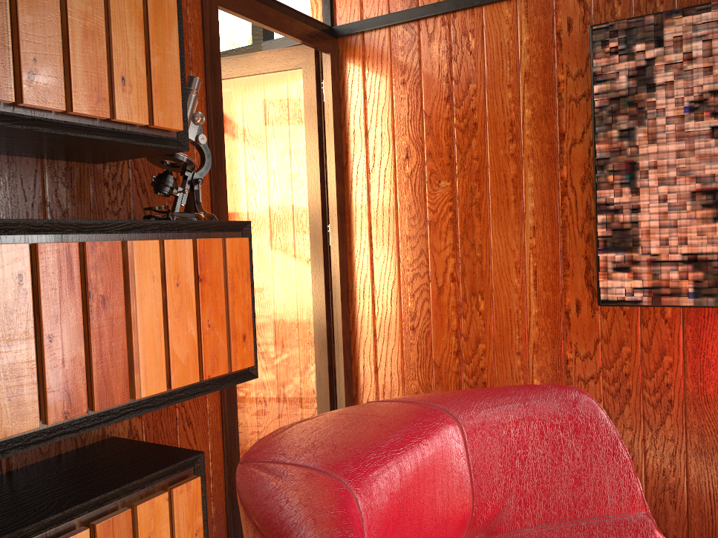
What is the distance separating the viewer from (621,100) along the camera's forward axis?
6.51 feet

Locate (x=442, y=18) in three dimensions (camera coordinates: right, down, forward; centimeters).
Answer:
(30, -89, 232)

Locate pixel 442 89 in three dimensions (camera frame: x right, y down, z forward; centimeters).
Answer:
(30, -64, 234)

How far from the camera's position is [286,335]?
8.67ft

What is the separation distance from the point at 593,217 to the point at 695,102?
44 centimetres

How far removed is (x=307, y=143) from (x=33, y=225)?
1531 mm

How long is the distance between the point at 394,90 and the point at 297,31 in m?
0.41

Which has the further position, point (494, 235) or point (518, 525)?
point (494, 235)

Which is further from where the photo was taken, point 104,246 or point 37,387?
point 104,246

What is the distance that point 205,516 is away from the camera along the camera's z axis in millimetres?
1468

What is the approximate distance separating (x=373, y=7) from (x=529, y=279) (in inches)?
45.9

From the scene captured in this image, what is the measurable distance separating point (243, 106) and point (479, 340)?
4.32ft

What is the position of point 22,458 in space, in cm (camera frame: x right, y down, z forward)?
(-72, 41, 141)

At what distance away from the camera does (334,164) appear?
2.51m

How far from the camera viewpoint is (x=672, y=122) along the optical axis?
1930mm

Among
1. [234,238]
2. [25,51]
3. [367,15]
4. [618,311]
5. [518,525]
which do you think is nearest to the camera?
[518,525]

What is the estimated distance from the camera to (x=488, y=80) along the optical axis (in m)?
2.25

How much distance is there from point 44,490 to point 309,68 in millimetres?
1792

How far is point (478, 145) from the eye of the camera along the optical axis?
228cm

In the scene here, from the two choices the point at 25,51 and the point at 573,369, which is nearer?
the point at 25,51

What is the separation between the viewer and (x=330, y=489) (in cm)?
52

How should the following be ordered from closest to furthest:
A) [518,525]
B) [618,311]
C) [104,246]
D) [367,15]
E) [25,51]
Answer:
[518,525] < [25,51] < [104,246] < [618,311] < [367,15]

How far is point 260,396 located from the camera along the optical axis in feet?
8.85
